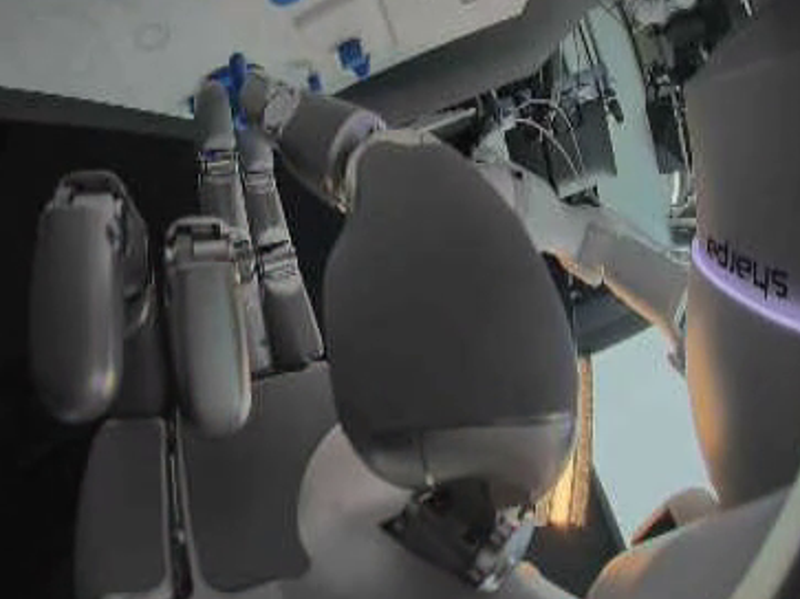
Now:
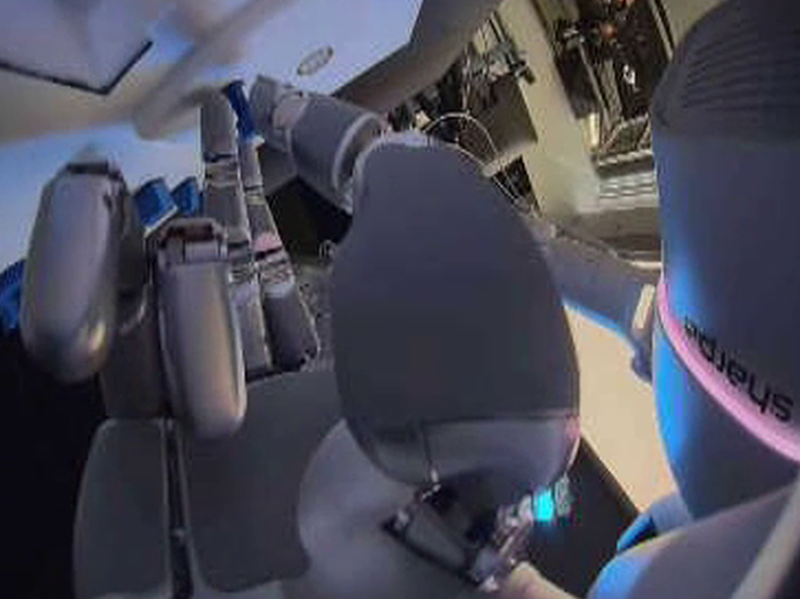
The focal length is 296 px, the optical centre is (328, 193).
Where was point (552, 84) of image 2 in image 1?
[640, 129]
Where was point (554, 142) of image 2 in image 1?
[633, 183]
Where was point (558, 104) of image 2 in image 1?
[644, 152]
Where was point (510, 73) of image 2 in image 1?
[598, 100]
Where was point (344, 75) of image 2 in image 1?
[476, 22]
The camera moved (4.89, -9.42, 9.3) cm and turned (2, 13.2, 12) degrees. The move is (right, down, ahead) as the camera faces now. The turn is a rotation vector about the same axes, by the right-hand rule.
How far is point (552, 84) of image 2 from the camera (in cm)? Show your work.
Match in image 1: (640, 129)
Lens distortion: too large to triangulate
Depth by eye ~ 236.6 cm
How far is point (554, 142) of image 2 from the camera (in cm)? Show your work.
Match in image 1: (633, 183)
Lens distortion: too large to triangulate
Depth by eye ~ 243.8 cm
